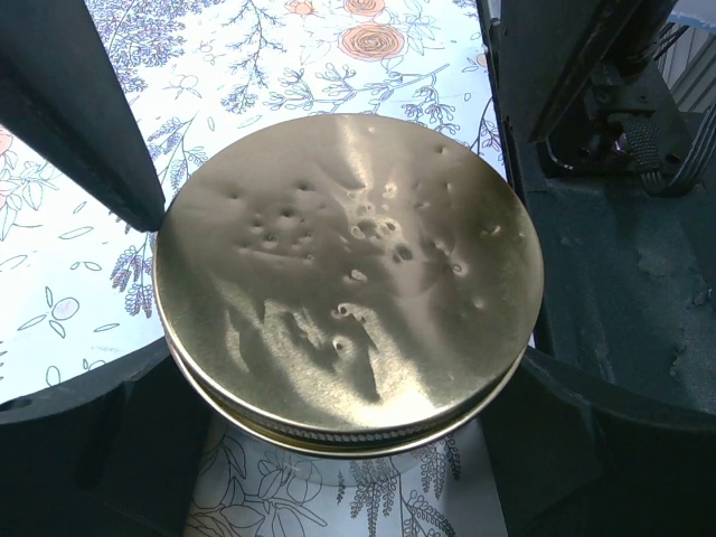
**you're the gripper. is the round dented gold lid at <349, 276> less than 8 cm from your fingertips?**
Yes

